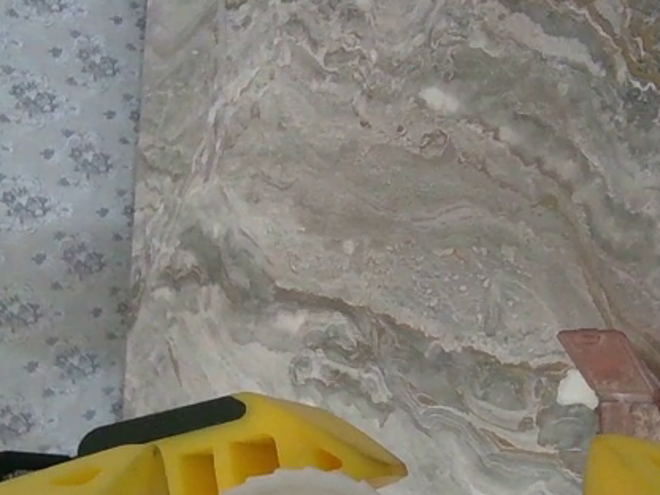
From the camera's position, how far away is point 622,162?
0.894ft

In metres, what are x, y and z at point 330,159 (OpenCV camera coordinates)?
(0.001, -0.062, 0.435)

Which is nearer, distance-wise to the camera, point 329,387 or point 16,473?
point 16,473

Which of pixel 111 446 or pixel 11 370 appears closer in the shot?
pixel 111 446

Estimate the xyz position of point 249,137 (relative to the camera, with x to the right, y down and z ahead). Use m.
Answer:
(-0.066, -0.092, 0.519)

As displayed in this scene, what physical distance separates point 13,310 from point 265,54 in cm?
39.5

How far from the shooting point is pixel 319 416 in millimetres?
141

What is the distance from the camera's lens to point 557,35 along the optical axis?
0.301 m

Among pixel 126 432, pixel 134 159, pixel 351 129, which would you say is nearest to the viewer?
pixel 126 432

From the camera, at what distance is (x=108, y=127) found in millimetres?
740

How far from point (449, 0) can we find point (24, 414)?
1.973 feet

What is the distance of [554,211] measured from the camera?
0.297 meters

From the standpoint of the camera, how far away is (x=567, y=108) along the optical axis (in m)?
0.295

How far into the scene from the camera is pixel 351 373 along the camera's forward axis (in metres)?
0.404

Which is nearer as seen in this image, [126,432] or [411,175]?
[126,432]

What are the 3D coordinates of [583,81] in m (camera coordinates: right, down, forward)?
(0.122, -0.080, 0.289)

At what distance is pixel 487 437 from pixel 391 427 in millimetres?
71

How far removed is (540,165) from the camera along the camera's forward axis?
1.002ft

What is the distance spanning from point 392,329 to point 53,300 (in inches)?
18.45

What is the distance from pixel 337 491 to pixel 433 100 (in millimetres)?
307

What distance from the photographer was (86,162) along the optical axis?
72.4 cm

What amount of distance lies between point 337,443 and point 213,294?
42.7 cm

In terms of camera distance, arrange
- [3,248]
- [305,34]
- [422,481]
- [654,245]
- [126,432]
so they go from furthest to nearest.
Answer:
[3,248]
[305,34]
[422,481]
[654,245]
[126,432]
